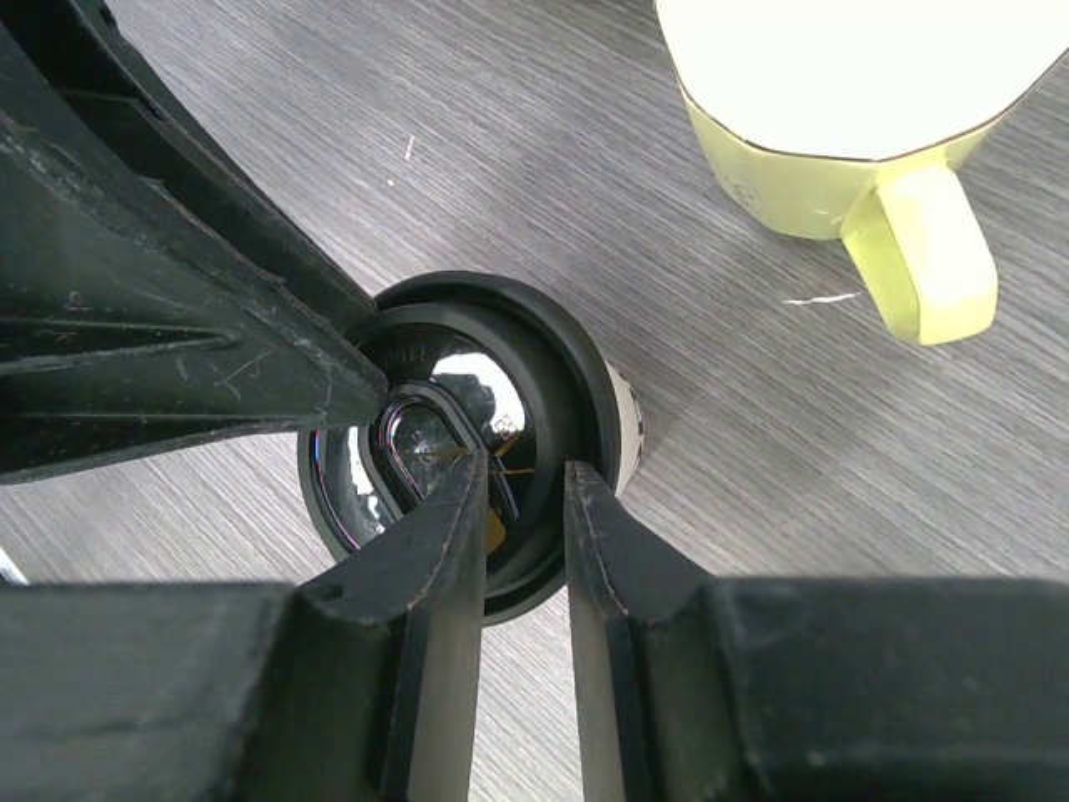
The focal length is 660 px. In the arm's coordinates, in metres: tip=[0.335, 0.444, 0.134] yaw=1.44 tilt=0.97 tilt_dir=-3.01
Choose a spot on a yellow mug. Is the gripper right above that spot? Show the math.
Yellow mug: pixel (837, 117)
Going straight down, the gripper lands at: (524, 479)
Error right in the image ~ 0.067 m
Error up in the image ~ 0.074 m
Image right, in the arm's axes = (cos(yaw), sin(yaw)) = (cos(1.44), sin(1.44)) = (0.130, 0.991)
Image up, in the arm's axes = (-sin(yaw), cos(yaw)) = (-0.991, 0.130)
Move = error right * image right + error up * image up = 0.067 * (0.130, 0.991) + 0.074 * (-0.991, 0.130) = (-0.065, 0.076) m
New position = tip + move = (0.335, 0.444) + (-0.065, 0.076) = (0.270, 0.520) m
Distance to move = sqrt((-0.065)**2 + 0.076**2) = 0.100 m
Lined up (within 0.02 m)? 0.100 >= 0.02, so no
